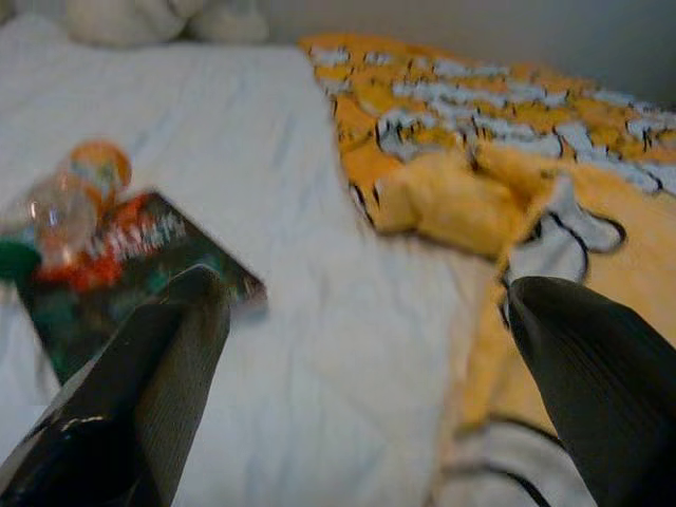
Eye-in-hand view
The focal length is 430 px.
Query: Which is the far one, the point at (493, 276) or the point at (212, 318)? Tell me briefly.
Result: Probably the point at (493, 276).
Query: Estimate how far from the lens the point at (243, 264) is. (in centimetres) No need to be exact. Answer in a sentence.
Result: The point at (243, 264) sits about 34 cm away.
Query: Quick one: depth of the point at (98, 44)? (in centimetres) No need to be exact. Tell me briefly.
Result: Roughly 96 cm from the viewpoint.
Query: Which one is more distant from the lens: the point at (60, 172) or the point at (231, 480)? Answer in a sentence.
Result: The more distant is the point at (60, 172).
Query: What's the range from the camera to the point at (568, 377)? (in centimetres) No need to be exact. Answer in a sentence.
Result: The camera is 8 cm from the point at (568, 377).
